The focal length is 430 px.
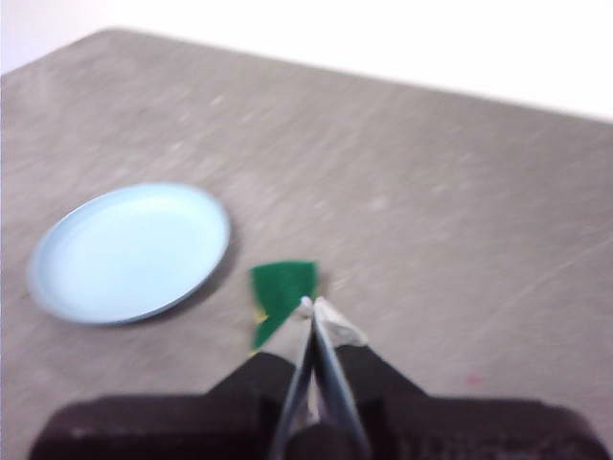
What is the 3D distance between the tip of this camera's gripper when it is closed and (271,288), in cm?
28.4

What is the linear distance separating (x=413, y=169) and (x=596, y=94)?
33.7 centimetres

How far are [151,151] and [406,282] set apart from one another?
0.41m

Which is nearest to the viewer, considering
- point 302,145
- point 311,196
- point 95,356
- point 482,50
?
point 95,356

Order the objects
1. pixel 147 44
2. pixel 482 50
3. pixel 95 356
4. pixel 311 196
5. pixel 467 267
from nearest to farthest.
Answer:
pixel 95 356, pixel 467 267, pixel 311 196, pixel 482 50, pixel 147 44

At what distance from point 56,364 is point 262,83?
56.9cm

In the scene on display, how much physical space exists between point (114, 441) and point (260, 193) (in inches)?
20.52

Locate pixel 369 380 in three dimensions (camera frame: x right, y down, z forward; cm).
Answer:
(1.1, 3.0, 8.4)

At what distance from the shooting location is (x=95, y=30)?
973 millimetres

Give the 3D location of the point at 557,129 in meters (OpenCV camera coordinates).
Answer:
(0.375, -0.152, 0.669)

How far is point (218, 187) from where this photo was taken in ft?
1.89

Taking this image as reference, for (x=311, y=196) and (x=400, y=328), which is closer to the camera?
(x=400, y=328)

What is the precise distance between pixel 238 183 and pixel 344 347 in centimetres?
50.3

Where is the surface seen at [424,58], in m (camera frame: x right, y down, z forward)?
(0.192, -0.295, 0.754)

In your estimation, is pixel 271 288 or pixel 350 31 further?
pixel 350 31

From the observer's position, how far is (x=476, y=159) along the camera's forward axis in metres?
0.61

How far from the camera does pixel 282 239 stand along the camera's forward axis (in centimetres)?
50.6

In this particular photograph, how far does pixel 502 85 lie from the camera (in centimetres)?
73.0

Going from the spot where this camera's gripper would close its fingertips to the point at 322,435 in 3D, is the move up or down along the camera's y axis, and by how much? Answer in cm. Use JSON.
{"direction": "down", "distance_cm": 2.2}

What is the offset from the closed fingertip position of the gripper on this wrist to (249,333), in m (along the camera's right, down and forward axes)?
(-0.062, 0.076, 0.282)

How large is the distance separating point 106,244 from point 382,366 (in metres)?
0.47

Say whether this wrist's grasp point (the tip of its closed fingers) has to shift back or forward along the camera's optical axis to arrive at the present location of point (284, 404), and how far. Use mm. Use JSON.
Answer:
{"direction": "back", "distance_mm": 55}

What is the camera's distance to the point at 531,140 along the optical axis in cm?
64.8

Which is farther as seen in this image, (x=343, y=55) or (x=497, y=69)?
(x=343, y=55)

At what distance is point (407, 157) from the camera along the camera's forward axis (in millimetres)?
621

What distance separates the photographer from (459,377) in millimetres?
383

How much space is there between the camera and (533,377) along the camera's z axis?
1.253ft
